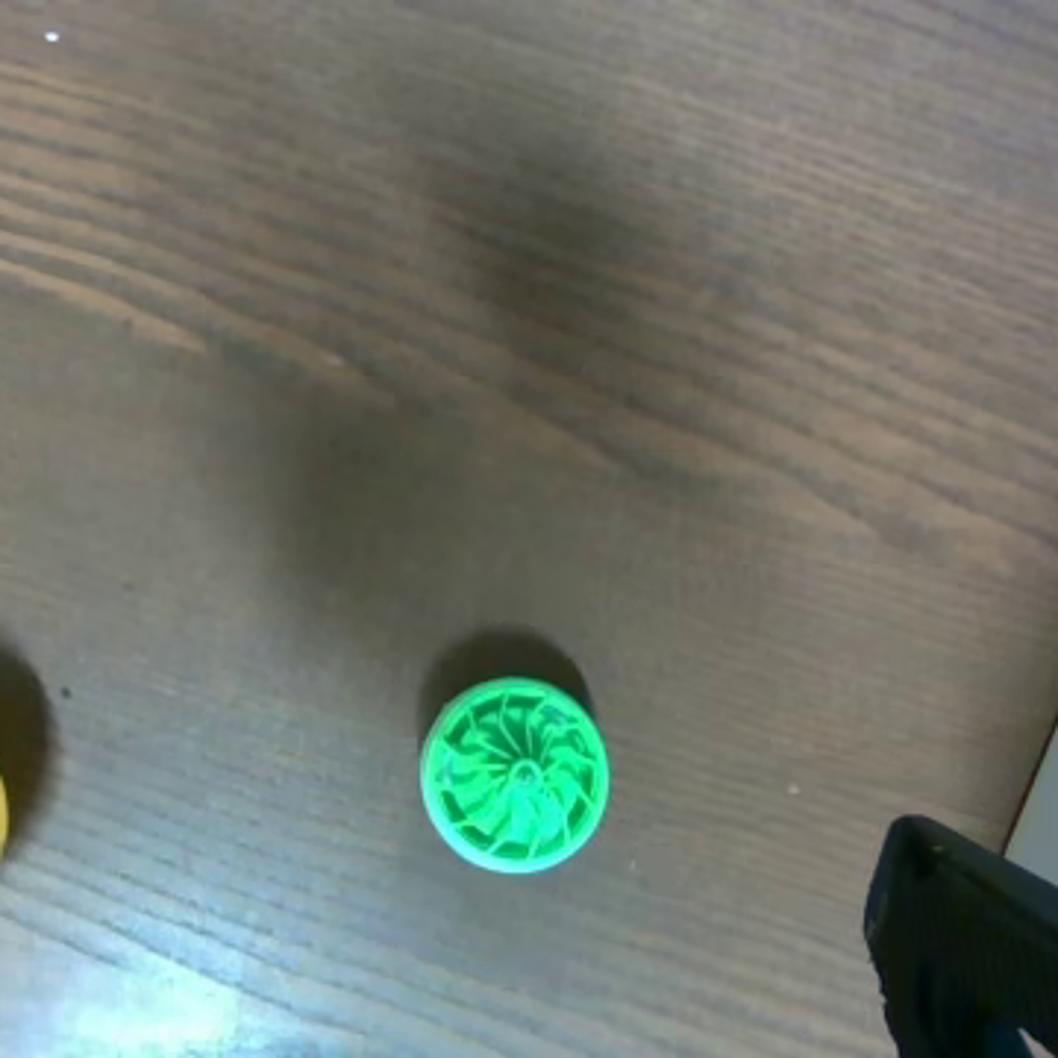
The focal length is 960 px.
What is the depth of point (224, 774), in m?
0.279
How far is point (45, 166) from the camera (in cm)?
31.1
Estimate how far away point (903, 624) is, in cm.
30.1
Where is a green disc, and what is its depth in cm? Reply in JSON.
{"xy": [515, 762], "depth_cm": 25.7}
